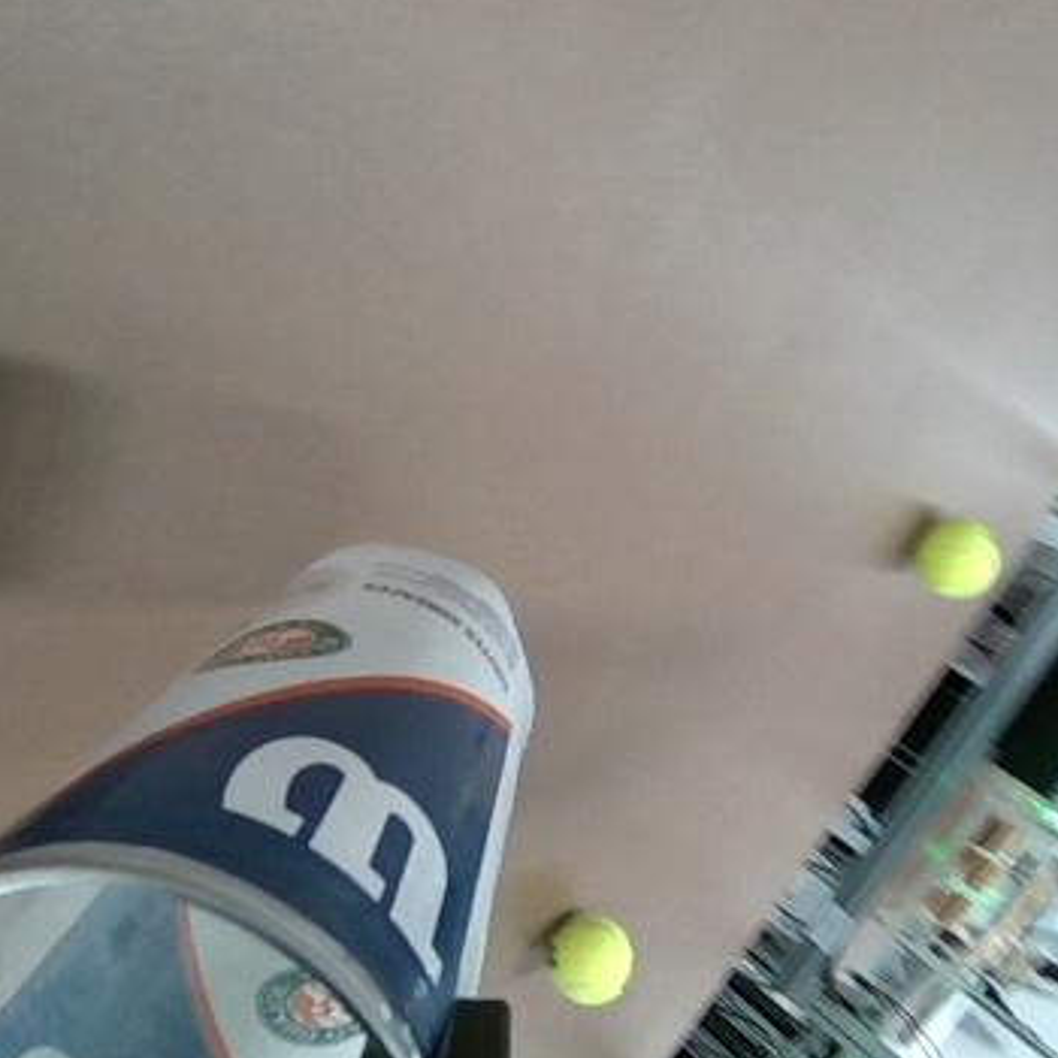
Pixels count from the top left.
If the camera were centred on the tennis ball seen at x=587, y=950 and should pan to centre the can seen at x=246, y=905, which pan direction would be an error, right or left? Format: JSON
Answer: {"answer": "right"}
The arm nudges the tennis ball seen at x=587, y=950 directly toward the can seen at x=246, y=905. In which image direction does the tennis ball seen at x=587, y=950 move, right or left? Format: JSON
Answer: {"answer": "left"}
